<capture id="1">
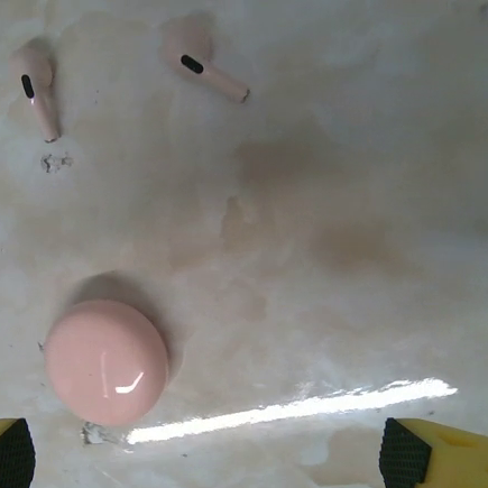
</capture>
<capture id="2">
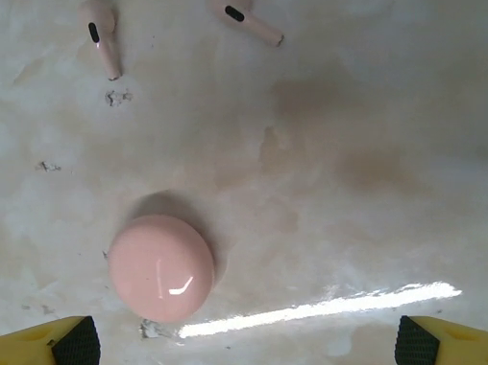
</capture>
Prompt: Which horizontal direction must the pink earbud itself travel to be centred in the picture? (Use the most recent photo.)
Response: Right.

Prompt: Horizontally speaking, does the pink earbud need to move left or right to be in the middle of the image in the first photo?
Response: Right.

